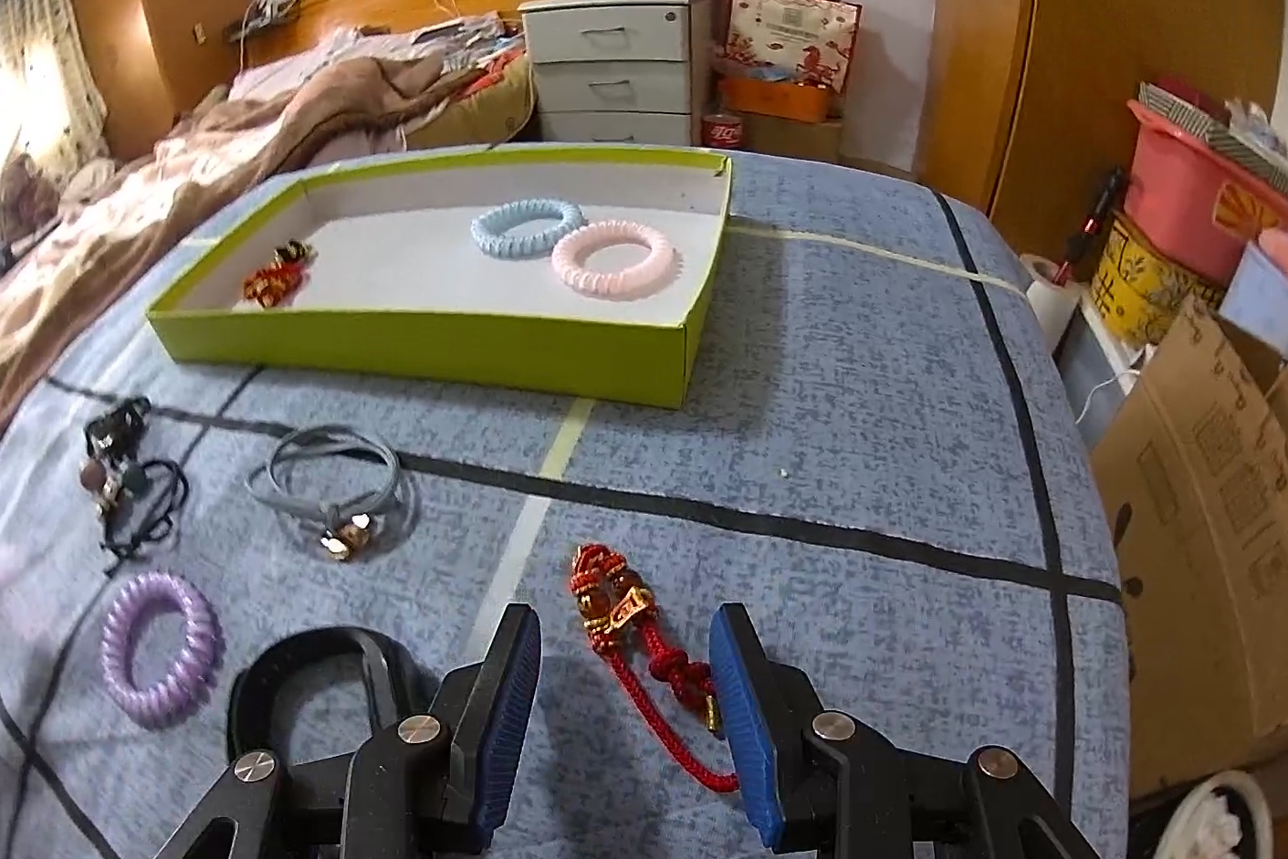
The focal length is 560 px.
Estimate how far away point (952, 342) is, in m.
0.190
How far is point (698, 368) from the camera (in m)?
0.187
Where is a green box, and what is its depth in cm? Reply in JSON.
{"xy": [616, 355], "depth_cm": 16.2}
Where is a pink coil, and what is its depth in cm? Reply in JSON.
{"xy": [581, 245], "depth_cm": 23.2}
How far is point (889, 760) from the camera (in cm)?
6.8
